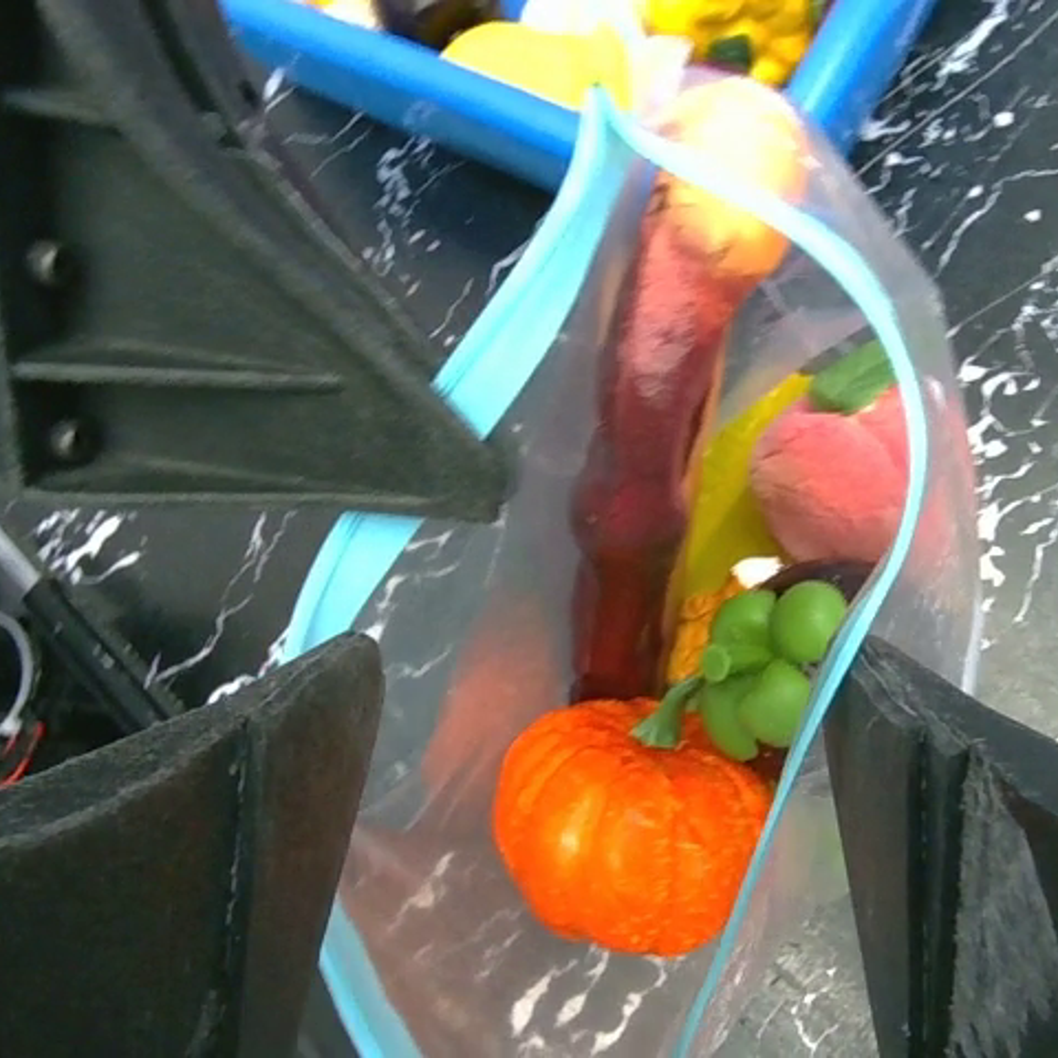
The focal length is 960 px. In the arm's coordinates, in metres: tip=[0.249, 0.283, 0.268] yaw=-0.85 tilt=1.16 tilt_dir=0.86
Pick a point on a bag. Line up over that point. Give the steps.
Bag: pixel (620, 331)
Going straight down, the gripper lands at: (725, 701)
Error right in the image ≈ 0.000 m
Error up in the image ≈ 0.058 m
Image right, in the arm's axes = (cos(yaw), sin(yaw)) = (cos(-0.85), sin(-0.85)) = (0.660, -0.751)
Image up, in the arm's axes = (-sin(yaw), cos(yaw)) = (0.751, 0.660)
Move = error right · image right + error up · image up = 0.000 · (0.660, -0.751) + 0.058 · (0.751, 0.660) = (0.044, 0.038) m
Target = tip + move = (0.249, 0.283) + (0.044, 0.038) = (0.293, 0.321) m
Length of the move = √(0.044² + 0.038²) = 0.058 m
Lined up already (within 0.02 m)? 0.058 ≥ 0.02, so no
